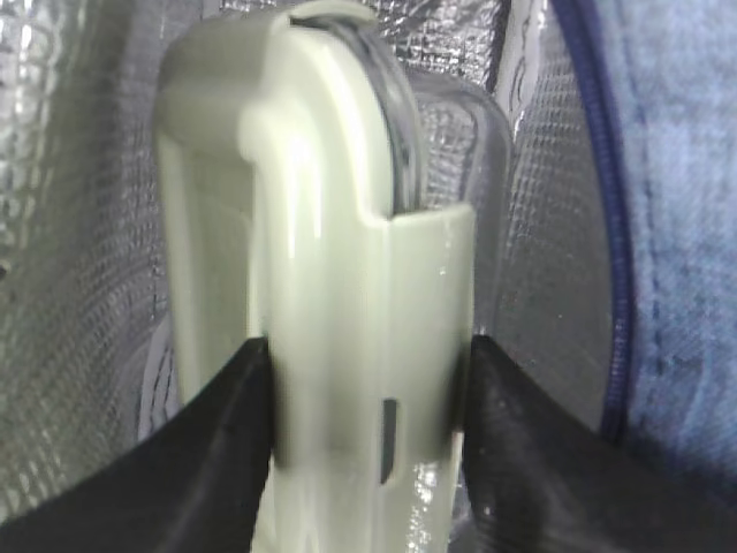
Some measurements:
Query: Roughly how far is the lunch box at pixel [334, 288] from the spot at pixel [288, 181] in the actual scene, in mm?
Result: It comes to 19 mm.
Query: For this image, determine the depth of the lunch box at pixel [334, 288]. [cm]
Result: About 9.4 cm.
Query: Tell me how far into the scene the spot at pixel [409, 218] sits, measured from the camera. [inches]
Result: Looks like 3.5 in.
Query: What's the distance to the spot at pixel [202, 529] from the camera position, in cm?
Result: Its depth is about 6.7 cm.
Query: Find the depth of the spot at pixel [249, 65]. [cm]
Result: The camera is 10.4 cm from the spot at pixel [249, 65].
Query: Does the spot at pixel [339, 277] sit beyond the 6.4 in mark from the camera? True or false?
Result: false
